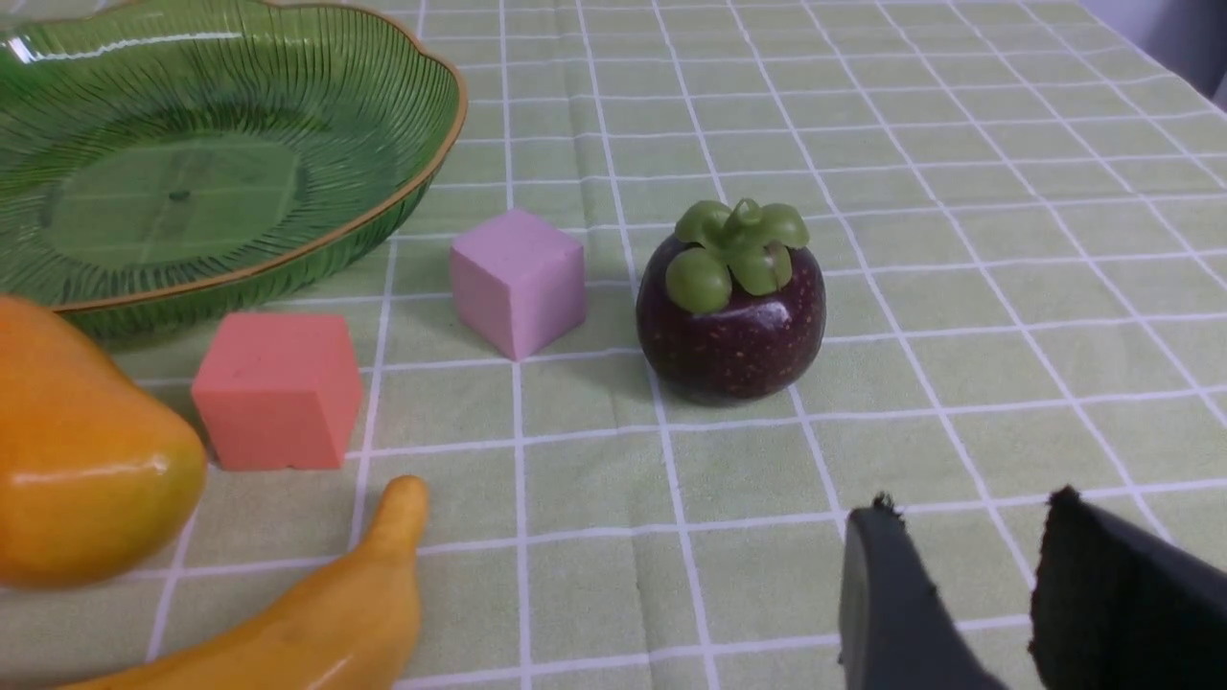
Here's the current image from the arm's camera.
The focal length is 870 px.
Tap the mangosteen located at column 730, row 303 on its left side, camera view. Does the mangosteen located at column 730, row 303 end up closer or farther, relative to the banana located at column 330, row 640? Farther
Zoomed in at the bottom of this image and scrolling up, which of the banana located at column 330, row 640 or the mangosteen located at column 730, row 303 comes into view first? The banana
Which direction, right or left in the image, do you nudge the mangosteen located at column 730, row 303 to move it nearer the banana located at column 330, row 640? Left
